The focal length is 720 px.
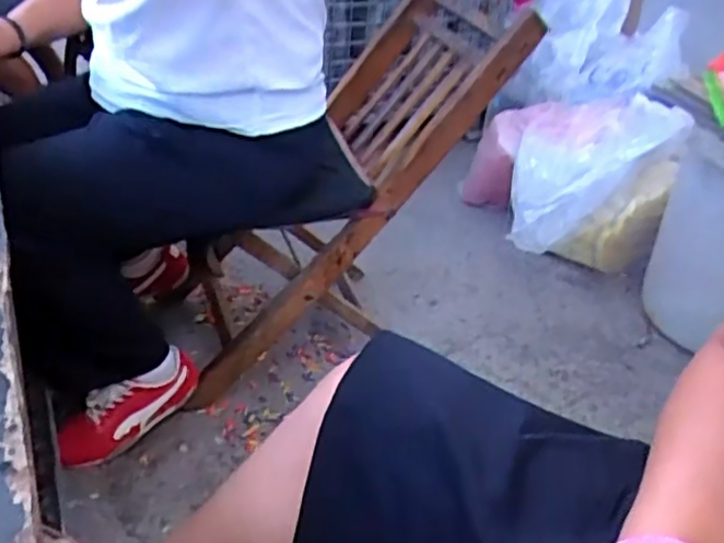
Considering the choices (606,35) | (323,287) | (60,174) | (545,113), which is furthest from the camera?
(606,35)

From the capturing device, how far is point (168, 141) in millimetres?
888

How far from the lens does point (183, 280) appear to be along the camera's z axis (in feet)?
4.250

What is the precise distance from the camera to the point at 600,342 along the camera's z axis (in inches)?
55.41

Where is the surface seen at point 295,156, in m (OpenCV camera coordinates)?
(-0.093, -0.162, 1.006)

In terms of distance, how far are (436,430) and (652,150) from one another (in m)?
1.150

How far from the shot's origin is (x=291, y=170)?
3.301 feet

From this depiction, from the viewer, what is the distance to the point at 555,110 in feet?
5.465

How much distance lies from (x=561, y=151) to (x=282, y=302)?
2.525 feet

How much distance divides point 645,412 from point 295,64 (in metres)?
0.848

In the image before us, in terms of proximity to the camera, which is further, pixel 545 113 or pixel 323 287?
pixel 545 113

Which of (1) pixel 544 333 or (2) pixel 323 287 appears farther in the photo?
(1) pixel 544 333

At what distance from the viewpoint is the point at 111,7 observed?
83.8cm

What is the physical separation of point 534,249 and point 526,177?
6.01 inches

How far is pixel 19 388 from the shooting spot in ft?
1.567

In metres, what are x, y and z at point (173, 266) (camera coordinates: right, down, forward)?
(-0.335, -0.009, 1.275)

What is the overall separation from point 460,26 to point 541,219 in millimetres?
444

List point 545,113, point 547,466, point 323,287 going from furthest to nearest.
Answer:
point 545,113 → point 323,287 → point 547,466

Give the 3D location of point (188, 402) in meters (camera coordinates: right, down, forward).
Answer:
(-0.280, 0.211, 1.163)

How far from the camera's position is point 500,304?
4.786 feet

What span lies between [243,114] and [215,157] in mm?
65

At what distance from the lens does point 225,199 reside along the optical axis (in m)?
0.946

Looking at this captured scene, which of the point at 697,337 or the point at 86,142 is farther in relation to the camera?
the point at 697,337
